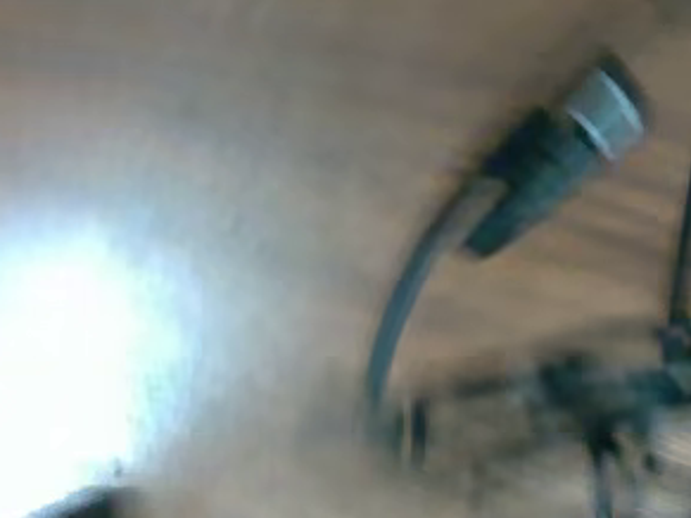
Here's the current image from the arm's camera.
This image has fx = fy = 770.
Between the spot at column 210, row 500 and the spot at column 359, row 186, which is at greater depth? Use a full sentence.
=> Comparing how far the spot at column 210, row 500 and the spot at column 359, row 186 are from the camera, the farther is the spot at column 210, row 500.
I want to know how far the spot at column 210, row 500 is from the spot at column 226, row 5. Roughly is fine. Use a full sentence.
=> The spot at column 226, row 5 lies at a distance from the spot at column 210, row 500 of about 0.22 m.
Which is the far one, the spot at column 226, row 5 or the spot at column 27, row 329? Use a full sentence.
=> In terms of distance to the camera, between the spot at column 226, row 5 and the spot at column 27, row 329 the larger belongs to the spot at column 27, row 329.
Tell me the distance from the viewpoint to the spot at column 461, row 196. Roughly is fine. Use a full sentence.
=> The z-distance from the camera to the spot at column 461, row 196 is 0.28 m.
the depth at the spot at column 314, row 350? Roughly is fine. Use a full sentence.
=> Along the camera's viewing axis, the spot at column 314, row 350 is 0.32 m out.
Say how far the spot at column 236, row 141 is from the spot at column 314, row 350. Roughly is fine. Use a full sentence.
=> The vector from the spot at column 236, row 141 to the spot at column 314, row 350 has a length of 0.09 m.
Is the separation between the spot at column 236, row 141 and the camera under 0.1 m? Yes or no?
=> no
